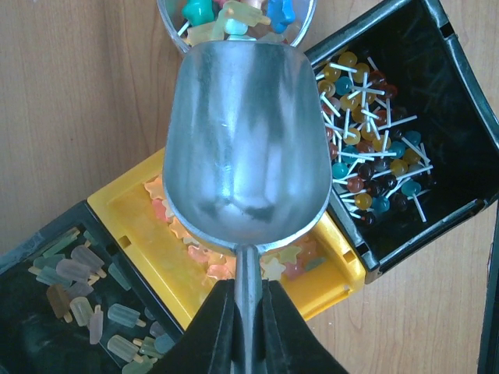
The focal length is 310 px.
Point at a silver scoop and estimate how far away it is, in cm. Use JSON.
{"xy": [246, 171], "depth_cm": 11.1}
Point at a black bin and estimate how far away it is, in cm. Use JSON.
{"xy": [408, 35], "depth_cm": 20.2}
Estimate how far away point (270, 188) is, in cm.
10.9
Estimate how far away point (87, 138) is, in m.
0.254
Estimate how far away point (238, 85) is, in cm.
12.0
